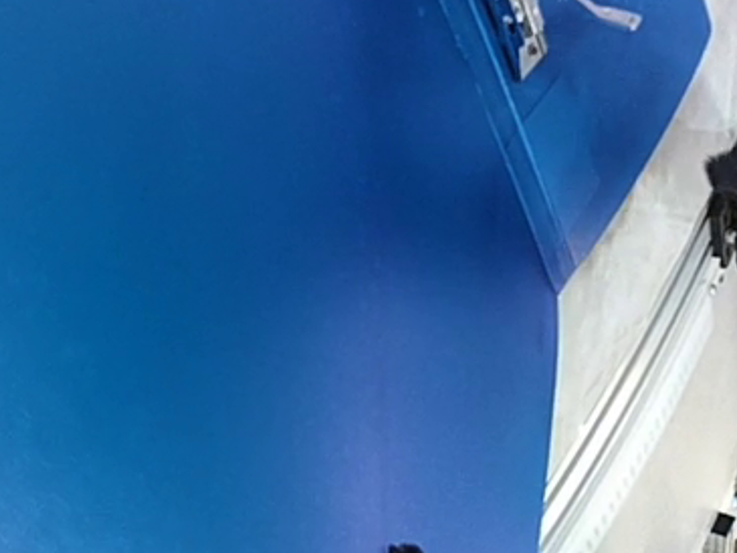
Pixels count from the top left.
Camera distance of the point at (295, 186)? 20.4 cm
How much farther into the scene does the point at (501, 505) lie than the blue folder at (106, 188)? 17.6 cm
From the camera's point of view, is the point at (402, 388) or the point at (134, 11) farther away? the point at (402, 388)
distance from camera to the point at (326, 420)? 23.3 cm
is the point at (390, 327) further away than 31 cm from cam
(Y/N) N
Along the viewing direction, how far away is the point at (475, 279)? 27.9 cm
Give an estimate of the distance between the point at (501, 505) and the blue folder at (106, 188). 26.1 cm
